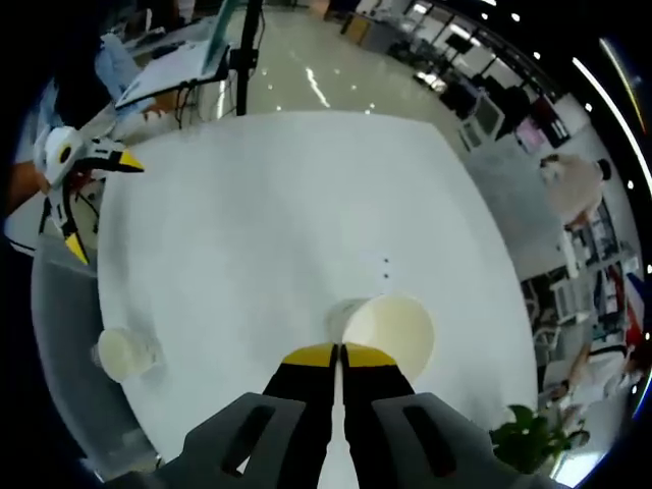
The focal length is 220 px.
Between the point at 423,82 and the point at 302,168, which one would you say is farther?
the point at 423,82

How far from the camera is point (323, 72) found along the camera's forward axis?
6.988ft

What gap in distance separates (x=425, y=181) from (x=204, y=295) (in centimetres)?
63.2

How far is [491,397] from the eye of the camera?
413 mm

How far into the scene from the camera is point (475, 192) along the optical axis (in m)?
0.704

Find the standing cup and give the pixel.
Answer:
[122,351]

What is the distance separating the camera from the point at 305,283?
0.371 meters

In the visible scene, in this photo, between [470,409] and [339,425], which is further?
[470,409]

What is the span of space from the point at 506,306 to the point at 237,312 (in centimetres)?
79.3

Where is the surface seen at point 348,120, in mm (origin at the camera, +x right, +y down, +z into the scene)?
(36, -390, 583)

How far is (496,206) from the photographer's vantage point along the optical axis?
2.285ft

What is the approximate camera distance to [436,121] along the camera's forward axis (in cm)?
259.1

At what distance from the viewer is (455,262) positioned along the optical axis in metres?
0.521

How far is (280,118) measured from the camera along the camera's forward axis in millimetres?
496

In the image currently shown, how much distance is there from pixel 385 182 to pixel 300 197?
0.232 meters

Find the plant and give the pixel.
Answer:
(530,433)

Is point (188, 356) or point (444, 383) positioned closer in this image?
point (188, 356)

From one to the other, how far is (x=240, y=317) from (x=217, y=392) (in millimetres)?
143

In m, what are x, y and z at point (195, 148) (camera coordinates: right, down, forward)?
(-0.331, -0.231, 0.384)
